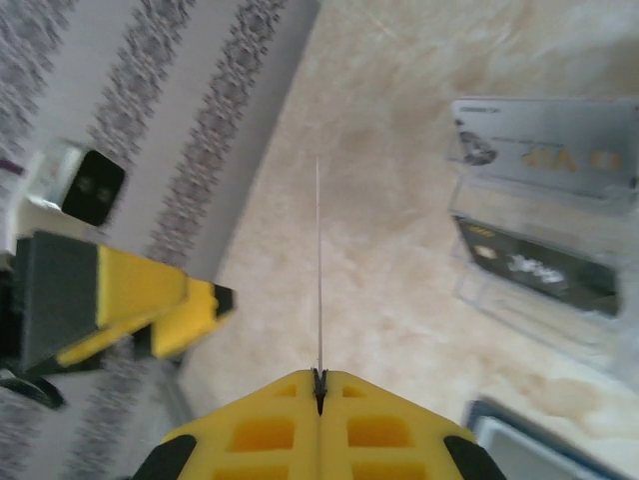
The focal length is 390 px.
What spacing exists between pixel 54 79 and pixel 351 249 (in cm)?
46.2

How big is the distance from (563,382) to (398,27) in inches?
16.08

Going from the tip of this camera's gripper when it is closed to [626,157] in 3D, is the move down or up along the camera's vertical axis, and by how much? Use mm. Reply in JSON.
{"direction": "up", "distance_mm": 70}

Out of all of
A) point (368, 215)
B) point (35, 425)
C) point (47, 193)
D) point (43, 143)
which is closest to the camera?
point (47, 193)

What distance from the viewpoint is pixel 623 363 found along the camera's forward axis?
0.709ft

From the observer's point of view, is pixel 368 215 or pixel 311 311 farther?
pixel 311 311

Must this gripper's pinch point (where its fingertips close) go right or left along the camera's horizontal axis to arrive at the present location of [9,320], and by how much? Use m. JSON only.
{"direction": "left", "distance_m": 0.137}

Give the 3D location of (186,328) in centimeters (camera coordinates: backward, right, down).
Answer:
(-23.7, -8.1, 5.1)

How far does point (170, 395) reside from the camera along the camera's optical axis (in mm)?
638

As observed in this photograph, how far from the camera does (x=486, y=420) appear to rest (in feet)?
0.831

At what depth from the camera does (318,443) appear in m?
0.061

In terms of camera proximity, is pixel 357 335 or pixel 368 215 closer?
pixel 357 335

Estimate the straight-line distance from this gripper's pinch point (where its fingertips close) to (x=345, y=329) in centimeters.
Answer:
30.2

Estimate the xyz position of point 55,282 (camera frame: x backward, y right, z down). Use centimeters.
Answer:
(-15.5, -10.5, 1.5)

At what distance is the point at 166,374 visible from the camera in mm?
693

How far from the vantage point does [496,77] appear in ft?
1.094

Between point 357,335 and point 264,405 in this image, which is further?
point 357,335

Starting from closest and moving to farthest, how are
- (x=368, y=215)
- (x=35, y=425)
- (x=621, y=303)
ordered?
1. (x=621, y=303)
2. (x=368, y=215)
3. (x=35, y=425)

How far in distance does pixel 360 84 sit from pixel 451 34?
0.128 m

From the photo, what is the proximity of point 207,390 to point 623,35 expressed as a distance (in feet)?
1.965

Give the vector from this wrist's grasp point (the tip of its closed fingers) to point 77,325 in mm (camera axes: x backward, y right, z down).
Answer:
(-57, -94, -4)

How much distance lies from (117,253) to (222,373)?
16.86 inches

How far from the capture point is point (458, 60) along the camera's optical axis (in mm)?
372

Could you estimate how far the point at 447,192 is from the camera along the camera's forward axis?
34.0 centimetres

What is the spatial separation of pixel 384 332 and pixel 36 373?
10.27 inches

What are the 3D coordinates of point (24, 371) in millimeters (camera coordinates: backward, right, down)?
(-153, -116, 50)

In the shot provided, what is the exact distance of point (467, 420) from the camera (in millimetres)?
270
